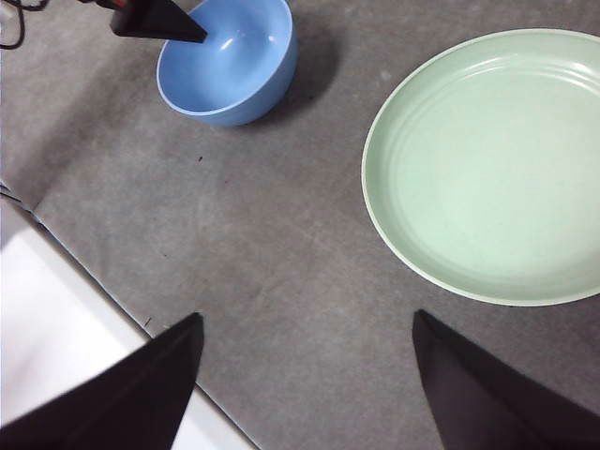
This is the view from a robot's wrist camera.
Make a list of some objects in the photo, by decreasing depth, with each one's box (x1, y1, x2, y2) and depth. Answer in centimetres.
blue bowl: [157, 0, 297, 126], 42.3 cm
light green plate: [362, 29, 600, 306], 30.7 cm

